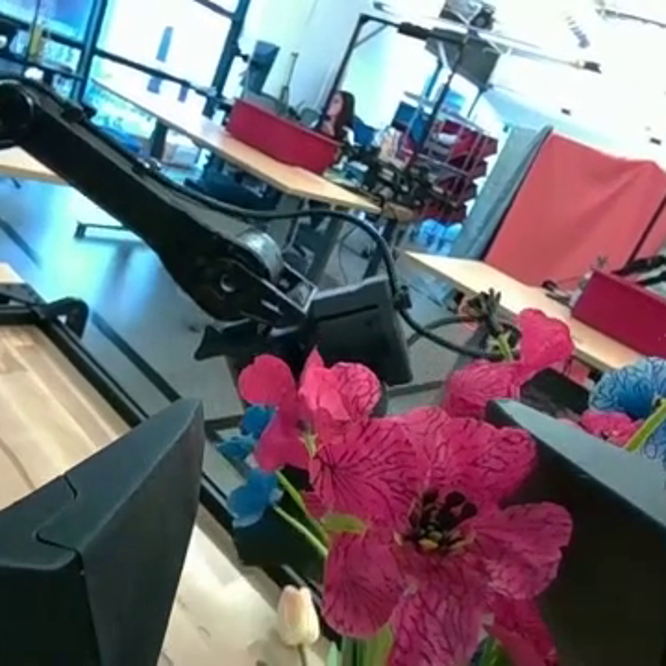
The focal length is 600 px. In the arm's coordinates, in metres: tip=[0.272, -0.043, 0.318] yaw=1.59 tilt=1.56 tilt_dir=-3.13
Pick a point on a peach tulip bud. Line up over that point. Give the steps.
Peach tulip bud: pixel (298, 626)
Going straight down, the gripper lands: below the picture
Offset right in the picture ≈ 0.113 m
Offset up in the picture ≈ 0.263 m
Picture right, in the arm's axes = (cos(yaw), sin(yaw)) = (cos(1.59), sin(1.59)) = (-0.019, 1.000)
Picture up, in the arm's axes = (-sin(yaw), cos(yaw)) = (-1.000, -0.019)
Move = offset right * picture right + offset up * picture up = 0.113 * (-0.019, 1.000) + 0.263 * (-1.000, -0.019) = (-0.265, 0.108) m
Goal = tip + move = (0.272, -0.043) + (-0.265, 0.108) = (0.007, 0.065) m
Distance to move = sqrt((-0.265)^2 + 0.108^2) = 0.286 m
Lined up already (within 0.02 m)? 0.286 >= 0.02, so no
